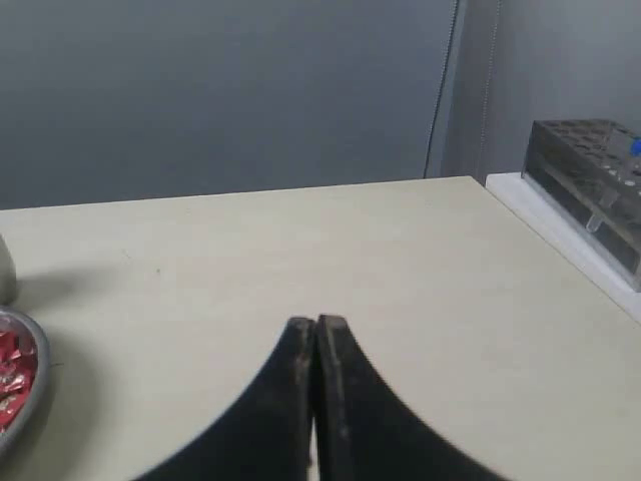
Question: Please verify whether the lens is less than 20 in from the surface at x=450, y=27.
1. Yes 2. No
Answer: 2

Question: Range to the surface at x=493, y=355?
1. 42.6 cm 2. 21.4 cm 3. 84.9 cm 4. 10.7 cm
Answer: 1

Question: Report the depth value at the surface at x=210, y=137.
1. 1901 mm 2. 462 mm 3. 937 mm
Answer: 3

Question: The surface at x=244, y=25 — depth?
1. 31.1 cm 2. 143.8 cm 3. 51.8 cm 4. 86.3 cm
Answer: 4

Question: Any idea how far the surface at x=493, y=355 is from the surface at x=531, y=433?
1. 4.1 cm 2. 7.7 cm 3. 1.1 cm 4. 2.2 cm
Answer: 2

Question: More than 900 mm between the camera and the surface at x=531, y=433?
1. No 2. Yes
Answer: 1

